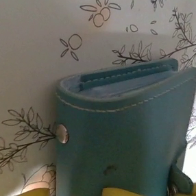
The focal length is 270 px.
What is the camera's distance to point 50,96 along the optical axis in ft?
0.313

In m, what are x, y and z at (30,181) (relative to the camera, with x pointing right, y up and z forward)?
(-0.026, -0.032, 0.101)

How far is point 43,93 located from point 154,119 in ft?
0.131

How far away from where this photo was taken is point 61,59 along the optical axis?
0.094 m

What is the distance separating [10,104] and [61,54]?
25 millimetres

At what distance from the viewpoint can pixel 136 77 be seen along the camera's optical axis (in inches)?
4.62

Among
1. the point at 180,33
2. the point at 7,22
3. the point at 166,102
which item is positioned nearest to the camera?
the point at 7,22

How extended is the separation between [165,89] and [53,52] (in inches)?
1.64

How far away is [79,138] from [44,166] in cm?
2.7

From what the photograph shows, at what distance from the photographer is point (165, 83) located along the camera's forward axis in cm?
9.8

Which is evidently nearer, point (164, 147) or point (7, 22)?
point (7, 22)

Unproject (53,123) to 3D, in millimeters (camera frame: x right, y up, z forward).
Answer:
(-17, -9, 100)

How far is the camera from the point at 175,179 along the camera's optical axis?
11.8 centimetres

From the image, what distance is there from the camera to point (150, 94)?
90mm

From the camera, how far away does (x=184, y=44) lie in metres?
0.144

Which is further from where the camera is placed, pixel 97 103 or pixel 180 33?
pixel 180 33

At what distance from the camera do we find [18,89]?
0.086 m
